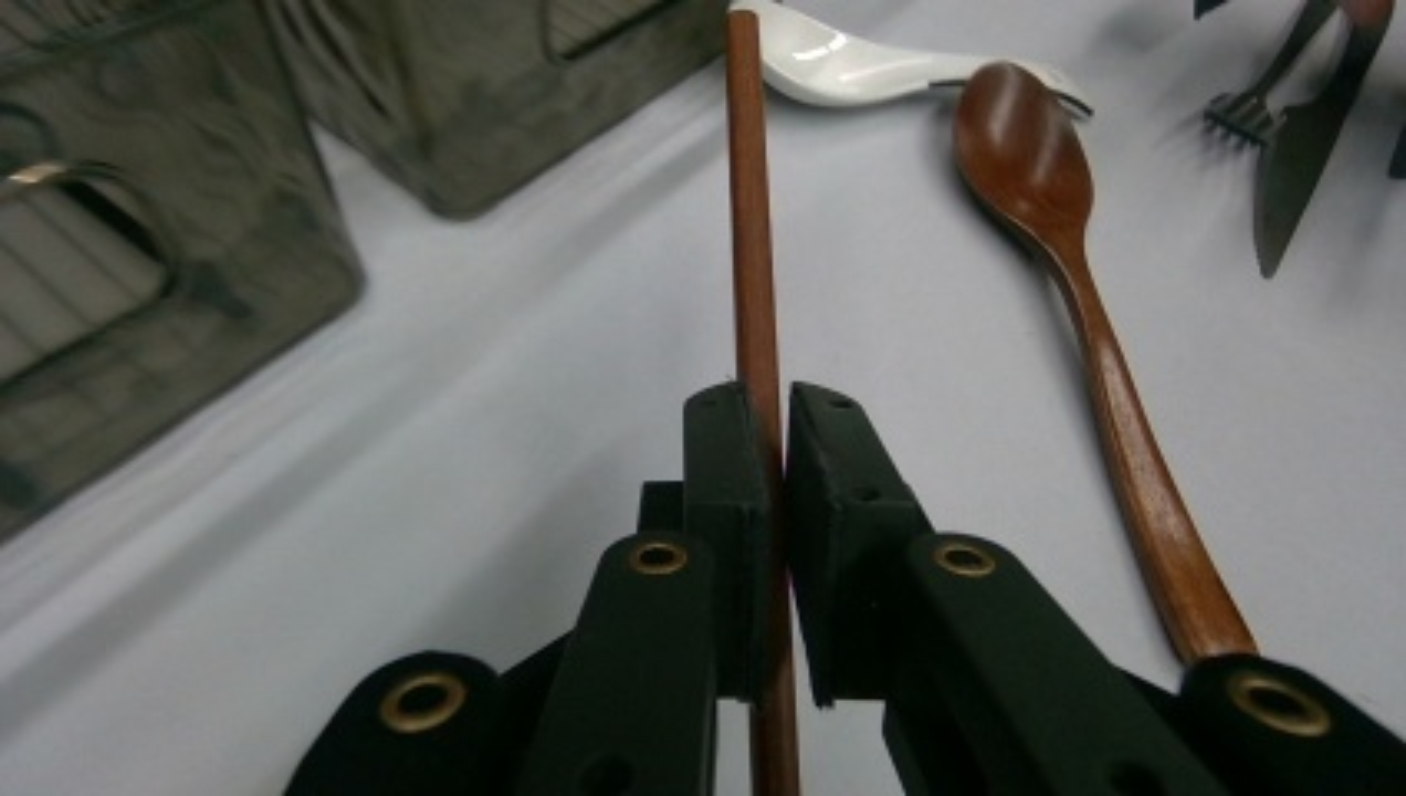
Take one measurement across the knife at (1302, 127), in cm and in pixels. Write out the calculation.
Physical span ≈ 2.0 cm
Edges: (1286, 120), (1334, 142)
Span in the image = sqrt((1334 - 1286)^2 + (142 - 120)^2) = 53 px
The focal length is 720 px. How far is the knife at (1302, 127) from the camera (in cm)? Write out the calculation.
Depth = focal length * physical span / span in the image = 720 * 2.0 / 53 = 27.2 cm
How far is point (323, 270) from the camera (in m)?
0.16
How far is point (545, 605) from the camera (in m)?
0.14
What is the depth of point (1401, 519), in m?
0.18
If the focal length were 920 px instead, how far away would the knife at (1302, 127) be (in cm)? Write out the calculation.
Depth = focal length * physical span / span in the image = 920 * 2.0 / 53 = 34.7 cm
